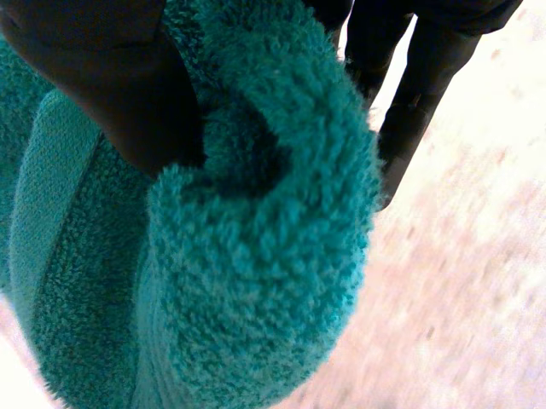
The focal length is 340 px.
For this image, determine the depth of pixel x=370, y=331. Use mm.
427 millimeters
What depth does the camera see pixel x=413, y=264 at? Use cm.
46.1 centimeters
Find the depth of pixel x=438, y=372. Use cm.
42.3 centimeters
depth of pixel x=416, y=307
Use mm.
445 millimeters
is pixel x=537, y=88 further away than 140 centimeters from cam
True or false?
false
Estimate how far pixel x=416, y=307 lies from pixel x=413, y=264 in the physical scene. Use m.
0.056 meters
